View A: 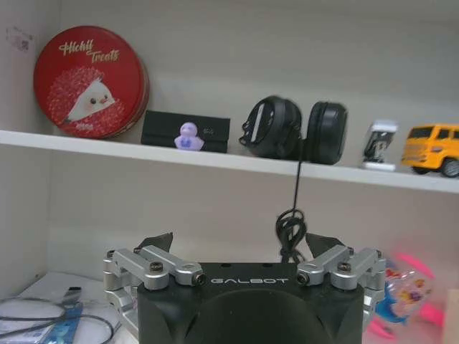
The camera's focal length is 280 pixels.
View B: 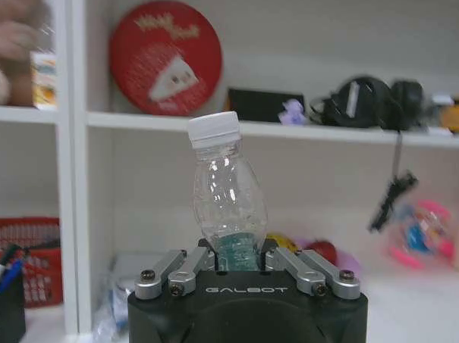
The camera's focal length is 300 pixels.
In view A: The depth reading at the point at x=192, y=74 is 0.611 m.
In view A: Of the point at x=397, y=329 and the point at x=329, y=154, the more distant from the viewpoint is the point at x=397, y=329.
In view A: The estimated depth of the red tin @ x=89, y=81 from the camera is 0.541 m.
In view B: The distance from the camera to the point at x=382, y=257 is 0.816 m.
